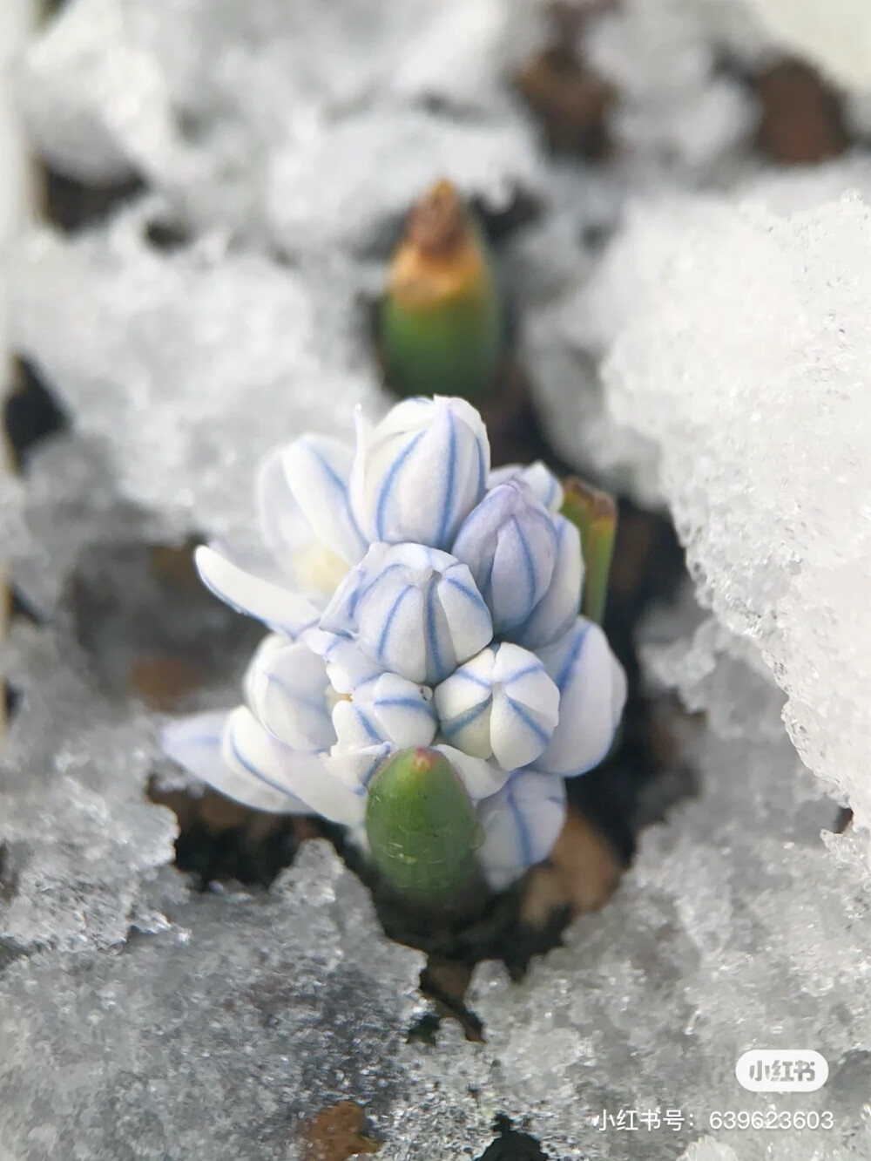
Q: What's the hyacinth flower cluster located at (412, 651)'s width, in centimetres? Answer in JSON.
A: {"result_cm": 4.2}
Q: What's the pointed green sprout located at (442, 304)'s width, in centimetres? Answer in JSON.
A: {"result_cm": 1.4}
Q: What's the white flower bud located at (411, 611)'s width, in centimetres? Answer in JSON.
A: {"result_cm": 1.4}
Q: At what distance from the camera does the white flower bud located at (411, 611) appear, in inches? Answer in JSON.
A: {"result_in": 5.7}
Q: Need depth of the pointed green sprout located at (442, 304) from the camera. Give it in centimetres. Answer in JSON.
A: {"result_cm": 19.6}
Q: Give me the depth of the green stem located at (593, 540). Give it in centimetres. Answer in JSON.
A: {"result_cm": 16.5}
